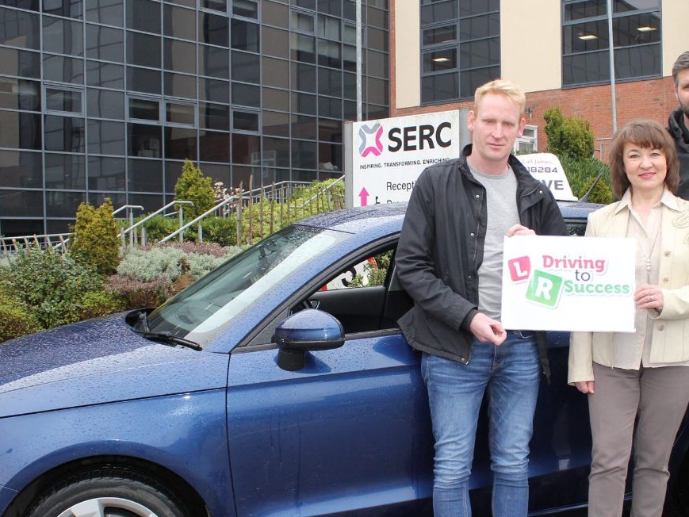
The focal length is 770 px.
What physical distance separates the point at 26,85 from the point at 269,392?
19.9 metres

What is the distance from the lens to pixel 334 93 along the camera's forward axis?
90.7 ft

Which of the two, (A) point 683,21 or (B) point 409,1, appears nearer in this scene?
(A) point 683,21

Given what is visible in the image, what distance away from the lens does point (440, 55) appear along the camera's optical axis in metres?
31.2

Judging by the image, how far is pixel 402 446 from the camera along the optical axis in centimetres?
295

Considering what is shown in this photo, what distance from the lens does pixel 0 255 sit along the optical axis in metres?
10.5

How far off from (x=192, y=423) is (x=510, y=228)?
1344mm

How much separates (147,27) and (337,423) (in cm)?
2175

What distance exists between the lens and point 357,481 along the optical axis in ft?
9.57

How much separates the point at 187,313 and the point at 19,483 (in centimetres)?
100

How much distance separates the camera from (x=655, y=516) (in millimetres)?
3018

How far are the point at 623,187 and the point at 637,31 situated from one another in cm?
2627

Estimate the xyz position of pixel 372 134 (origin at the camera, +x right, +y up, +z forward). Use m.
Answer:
(0.32, 1.43, 8.93)

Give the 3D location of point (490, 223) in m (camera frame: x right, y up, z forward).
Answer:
(0.55, 0.13, 2.88)

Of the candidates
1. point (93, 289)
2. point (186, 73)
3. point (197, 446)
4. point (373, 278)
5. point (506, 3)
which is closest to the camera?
point (197, 446)

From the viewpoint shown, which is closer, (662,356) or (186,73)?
(662,356)

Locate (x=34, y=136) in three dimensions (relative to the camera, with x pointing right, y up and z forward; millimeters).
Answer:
(-8101, 3182, 20465)

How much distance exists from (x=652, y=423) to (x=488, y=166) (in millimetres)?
1181

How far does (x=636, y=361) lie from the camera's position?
289 cm

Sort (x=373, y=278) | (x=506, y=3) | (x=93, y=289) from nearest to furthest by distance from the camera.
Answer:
(x=373, y=278) < (x=93, y=289) < (x=506, y=3)

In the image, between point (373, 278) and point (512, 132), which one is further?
point (373, 278)

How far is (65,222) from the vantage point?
20978 mm

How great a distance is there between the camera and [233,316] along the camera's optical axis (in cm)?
301
